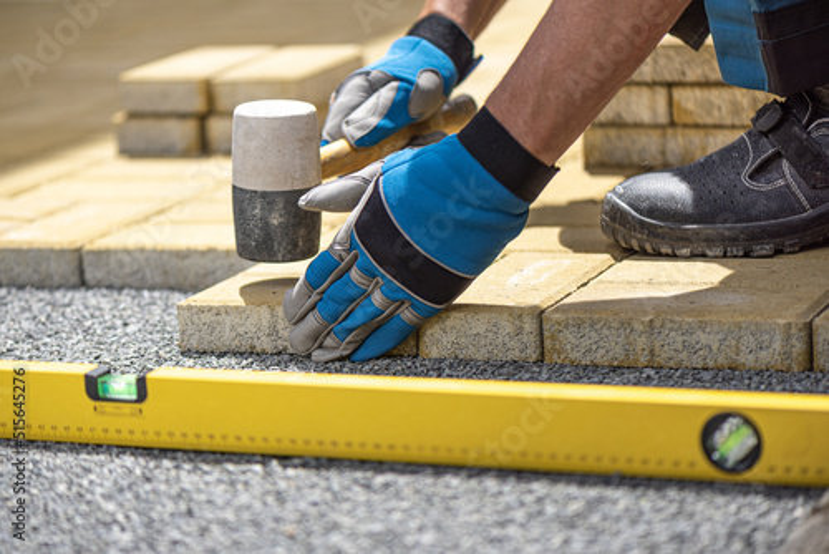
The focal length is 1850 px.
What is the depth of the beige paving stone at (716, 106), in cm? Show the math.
Endpoints: (671, 98), (772, 98)
Actual size ≈ 30.7 cm
Size in the image = 772 − 671 = 101 px
Depth = focal length × actual size ÷ size in the image = 1850 × 30.7 ÷ 101 = 562.3 cm
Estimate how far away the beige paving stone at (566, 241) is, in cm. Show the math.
Endpoints: (506, 247), (629, 254)
Actual size ≈ 32.1 cm
Size in the image = √((629 − 506)² + (254 − 247)²) = 123 px
Depth = focal length × actual size ÷ size in the image = 1850 × 32.1 ÷ 123 = 482.8 cm
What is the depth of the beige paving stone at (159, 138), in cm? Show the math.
Endpoints: (116, 136), (202, 136)
Actual size ≈ 34.2 cm
Size in the image = 202 − 116 = 86 px
Depth = focal length × actual size ÷ size in the image = 1850 × 34.2 ÷ 86 = 735.7 cm
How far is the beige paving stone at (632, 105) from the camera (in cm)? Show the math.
Endpoints: (595, 120), (670, 120)
Actual size ≈ 23.5 cm
Size in the image = 670 − 595 = 75 px
Depth = focal length × actual size ÷ size in the image = 1850 × 23.5 ÷ 75 = 579.7 cm
